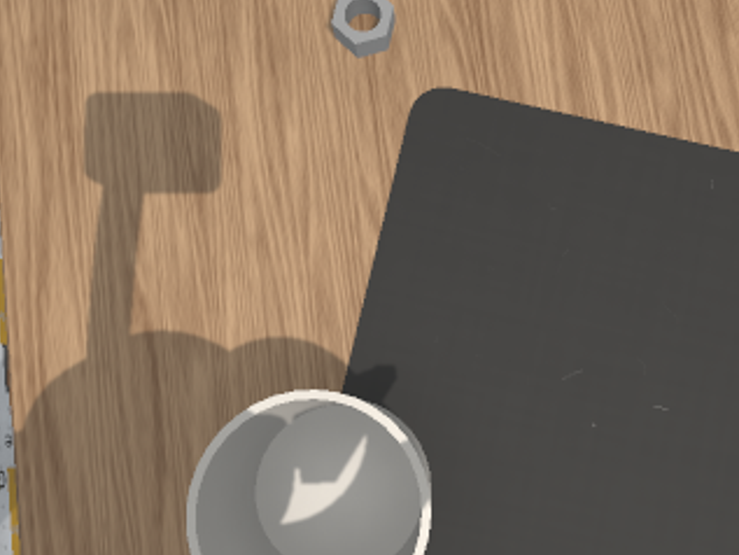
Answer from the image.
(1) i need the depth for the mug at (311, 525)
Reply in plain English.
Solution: The camera is separated from the mug at (311, 525) by 0.316m.
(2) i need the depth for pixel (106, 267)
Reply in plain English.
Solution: The camera is separated from pixel (106, 267) by 0.350m.
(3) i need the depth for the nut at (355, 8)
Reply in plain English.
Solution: The camera is separated from the nut at (355, 8) by 0.357m.
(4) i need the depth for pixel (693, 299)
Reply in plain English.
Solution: The camera is separated from pixel (693, 299) by 0.324m.
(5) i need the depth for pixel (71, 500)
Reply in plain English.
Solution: The camera is separated from pixel (71, 500) by 0.331m.
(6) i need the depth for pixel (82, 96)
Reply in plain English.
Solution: The camera is separated from pixel (82, 96) by 0.366m.
